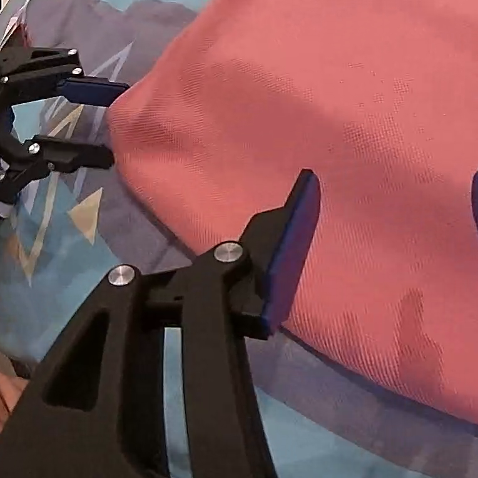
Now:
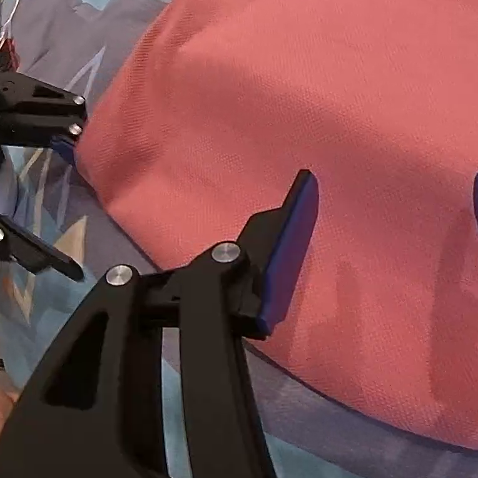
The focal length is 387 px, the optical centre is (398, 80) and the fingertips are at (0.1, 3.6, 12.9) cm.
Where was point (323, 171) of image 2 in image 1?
[325, 171]
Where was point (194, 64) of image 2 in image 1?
[217, 69]
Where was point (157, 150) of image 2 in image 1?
[177, 140]
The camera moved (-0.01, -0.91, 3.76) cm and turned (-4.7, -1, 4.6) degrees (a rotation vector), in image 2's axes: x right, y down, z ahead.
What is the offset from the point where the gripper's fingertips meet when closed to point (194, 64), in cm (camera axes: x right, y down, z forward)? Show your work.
In image 1: (217, 69)
Lens distortion: too large to triangulate
Depth ≈ 19.1 cm
Right of the camera ≈ -11.2 cm
Down from the camera ≈ -0.9 cm
From the fingertips = (right, down, depth) - fingertips = (-11.2, -0.9, 19.1) - (0.1, 3.6, 12.9) = (-11.3, -4.5, 6.2) cm
Between the fingers? no
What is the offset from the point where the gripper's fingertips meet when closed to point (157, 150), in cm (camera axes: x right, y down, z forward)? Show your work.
In image 1: (177, 140)
Lens distortion: too large to triangulate
Depth ≈ 16.9 cm
Right of the camera ≈ -12.5 cm
Down from the camera ≈ 3.6 cm
From the fingertips = (right, down, depth) - fingertips = (-12.5, 3.6, 16.9) - (0.1, 3.6, 12.9) = (-12.6, 0.0, 4.0) cm
Between the fingers? no
